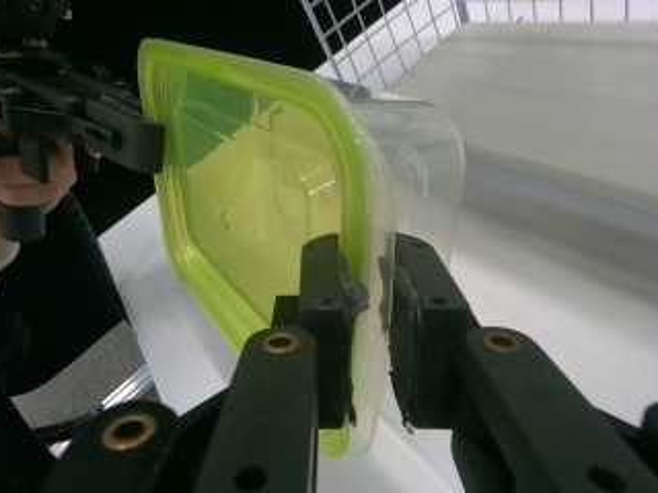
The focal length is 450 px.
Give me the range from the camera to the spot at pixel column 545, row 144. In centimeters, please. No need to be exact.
The depth is 28 centimeters.
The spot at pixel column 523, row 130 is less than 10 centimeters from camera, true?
No
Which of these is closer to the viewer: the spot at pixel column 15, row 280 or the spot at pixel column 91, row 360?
The spot at pixel column 15, row 280.
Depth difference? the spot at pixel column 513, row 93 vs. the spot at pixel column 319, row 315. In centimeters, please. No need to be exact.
Around 26 centimeters deeper.
